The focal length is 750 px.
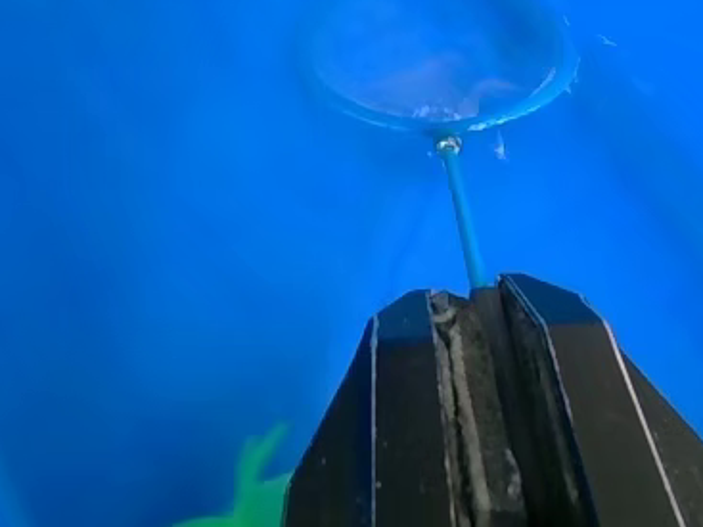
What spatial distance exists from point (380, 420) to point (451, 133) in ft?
0.364

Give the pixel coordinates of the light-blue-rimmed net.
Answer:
(445, 54)

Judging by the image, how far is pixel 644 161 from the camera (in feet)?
0.570

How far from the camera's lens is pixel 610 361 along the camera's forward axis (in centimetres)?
6.7

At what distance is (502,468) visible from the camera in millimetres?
64

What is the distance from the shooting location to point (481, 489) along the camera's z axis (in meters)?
0.061

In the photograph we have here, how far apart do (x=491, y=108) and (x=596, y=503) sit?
127 mm

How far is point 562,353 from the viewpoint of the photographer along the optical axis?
0.068 metres

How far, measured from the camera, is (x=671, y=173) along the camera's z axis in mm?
172

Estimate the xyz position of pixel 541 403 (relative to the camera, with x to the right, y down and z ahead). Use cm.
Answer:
(1.7, 1.3, 6.7)

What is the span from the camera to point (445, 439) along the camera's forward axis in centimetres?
6.2

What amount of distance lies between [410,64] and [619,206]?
0.192 ft

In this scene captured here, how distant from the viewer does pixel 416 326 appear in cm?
7.6

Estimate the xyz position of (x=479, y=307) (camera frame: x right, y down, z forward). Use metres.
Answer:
(0.015, 0.005, 0.084)
